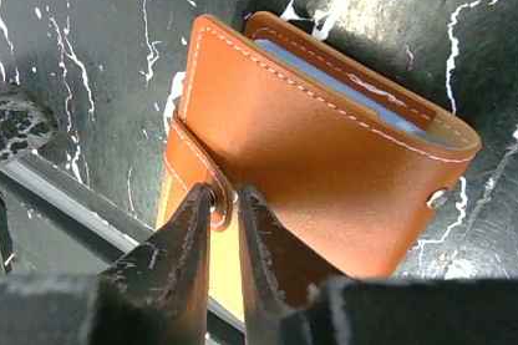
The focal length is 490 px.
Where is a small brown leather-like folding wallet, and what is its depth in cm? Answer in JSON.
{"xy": [353, 158], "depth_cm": 12.1}
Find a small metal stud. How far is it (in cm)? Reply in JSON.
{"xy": [438, 198], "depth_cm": 11.7}
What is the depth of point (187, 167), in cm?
15.8
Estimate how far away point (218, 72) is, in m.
0.14
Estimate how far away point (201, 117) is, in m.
0.15
